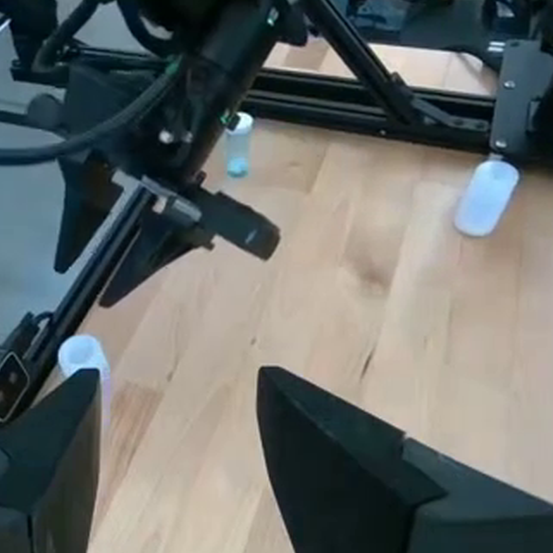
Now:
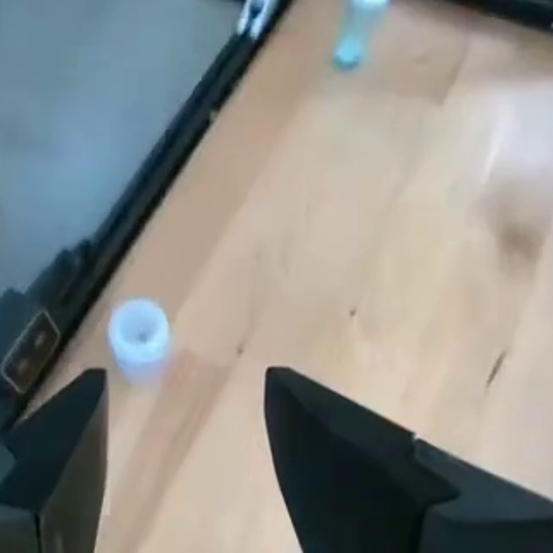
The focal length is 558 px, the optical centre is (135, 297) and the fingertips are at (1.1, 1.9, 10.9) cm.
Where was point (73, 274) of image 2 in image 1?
[39, 335]
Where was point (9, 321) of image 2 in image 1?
out of view
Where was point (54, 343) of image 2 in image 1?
[25, 386]
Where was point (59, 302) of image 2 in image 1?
[29, 358]
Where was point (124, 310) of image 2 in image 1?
[71, 341]
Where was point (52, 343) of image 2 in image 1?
[23, 385]
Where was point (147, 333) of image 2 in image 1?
[88, 358]
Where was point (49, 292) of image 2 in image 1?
[19, 343]
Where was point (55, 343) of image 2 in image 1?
[26, 387]
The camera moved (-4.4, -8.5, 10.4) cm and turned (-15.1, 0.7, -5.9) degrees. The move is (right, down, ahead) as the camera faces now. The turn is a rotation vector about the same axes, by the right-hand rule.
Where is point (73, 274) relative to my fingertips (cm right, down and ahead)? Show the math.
Match in image 1: (39, 335)
Lens distortion: small
With the camera's turn undone = (39, 335) rotated by (15.1, -0.7, 5.9) degrees = (34, 176)
Shift in y = 176 − 274 = -98 px
Pixels from centre = 176 − 297 = -121 px
Depth = (focal length × move down − pixels from centre × move ahead) ÷ shift = (558 × (-8.5) − (-121) × 10.4) ÷ (-98) = (-4743 − (-1258.4)) ÷ (-98) = -3484.6 ÷ (-98) = 35.6 cm
Right of the camera = (x − centre x) × depth ÷ focal length = (73 − 135) × 35.6 ÷ 558 = -4.0 cm
Down from the camera = (y − centre y) × depth ÷ focal length = (274 − 297) × 35.6 ÷ 558 = -1.5 cm
Offset = (right, down, depth) − fingertips = (-4.0, -1.5, 35.6) − (1.1, 1.9, 10.9) = (-5.1, -3.4, 24.7) cm
Between the fingers? no
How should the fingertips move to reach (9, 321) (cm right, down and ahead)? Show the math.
Match in image 1: out of view, so can't triangulate
Estimated depth ≈ 30.2 cm
Right of the camera = (x − centre x) × depth ÷ focal length = (9 − 135) × 30.2 ÷ 558 = -6.8 cm
Down from the camera = (y − centre y) × depth ÷ focal length = (321 − 297) × 30.2 ÷ 558 = 1.3 cm
Offset = (right, down, depth) − fingertips = (-6.8, 1.3, 30.2) − (1.1, 1.9, 10.9) = (-7.9, -0.6, 19.3) cm
Between the fingers? no
